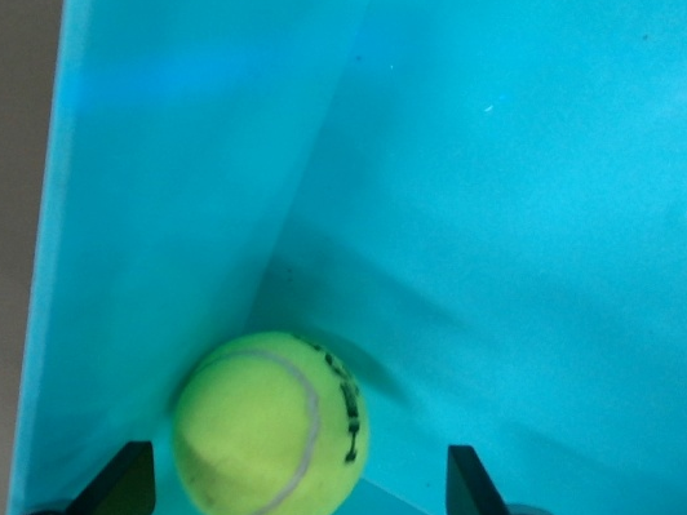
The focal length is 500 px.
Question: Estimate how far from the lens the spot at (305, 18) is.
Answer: 4.7 inches.

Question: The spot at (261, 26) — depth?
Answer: 4.1 inches.

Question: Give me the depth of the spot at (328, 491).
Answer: 5.7 inches.

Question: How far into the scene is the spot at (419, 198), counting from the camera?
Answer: 6.4 inches.

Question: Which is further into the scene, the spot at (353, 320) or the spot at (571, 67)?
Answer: The spot at (353, 320).

